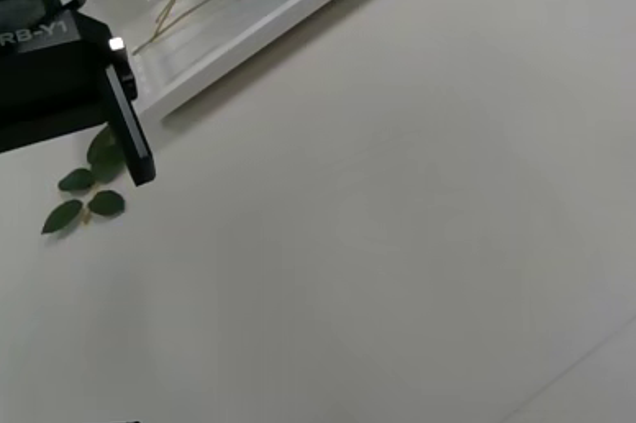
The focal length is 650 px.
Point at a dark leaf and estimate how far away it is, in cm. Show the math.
Pixel: (66, 213)
Endpoints: (41, 231), (80, 204)
Span in pixels = √((80 - 41)² + (231 - 204)²) = 47 px
Actual span ≈ 4.5 cm
Depth = focal length × actual span / span in pixels = 650 × 4.5 / 47 = 62.2 cm
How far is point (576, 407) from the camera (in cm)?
34.1
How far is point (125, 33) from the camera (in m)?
0.813
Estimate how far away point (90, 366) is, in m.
0.503
